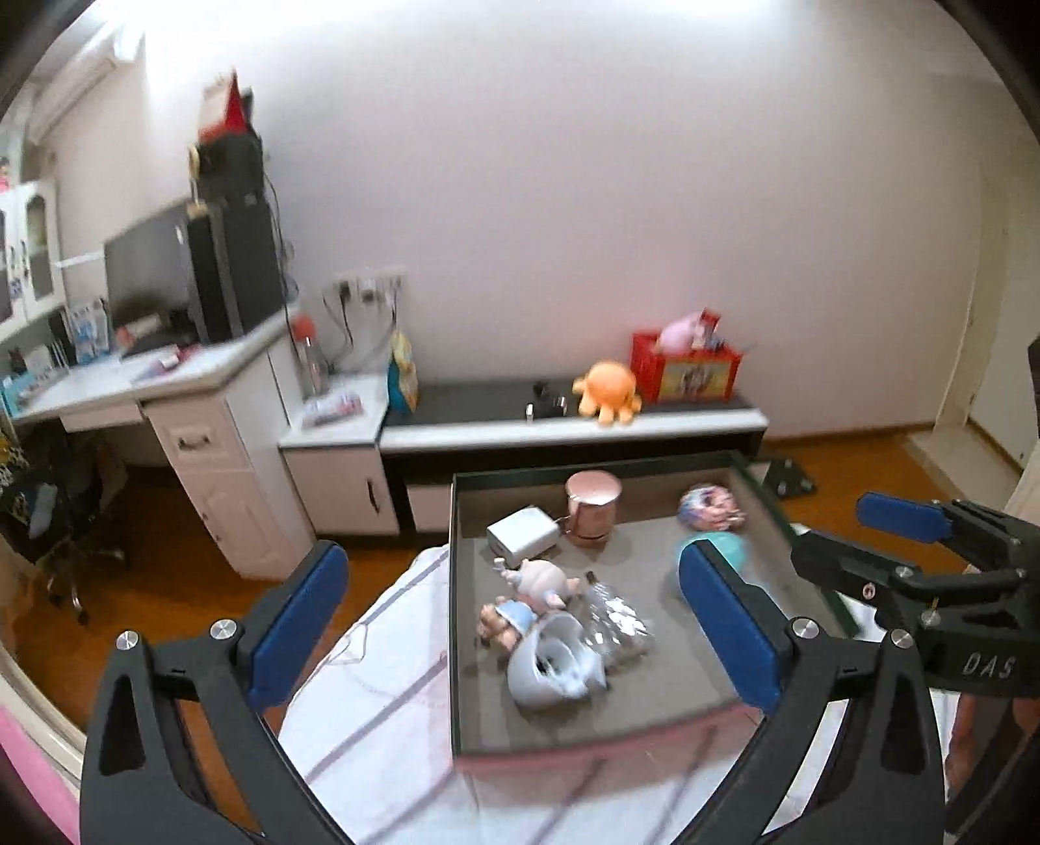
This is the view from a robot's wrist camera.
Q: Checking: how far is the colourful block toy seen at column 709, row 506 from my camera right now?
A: 34.1 cm
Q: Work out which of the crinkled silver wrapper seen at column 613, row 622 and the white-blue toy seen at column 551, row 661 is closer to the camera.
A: The white-blue toy
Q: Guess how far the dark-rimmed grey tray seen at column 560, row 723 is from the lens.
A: 20.4 cm
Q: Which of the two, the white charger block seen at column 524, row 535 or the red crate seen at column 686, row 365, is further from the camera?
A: The red crate
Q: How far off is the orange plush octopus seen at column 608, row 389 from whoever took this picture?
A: 107.4 cm
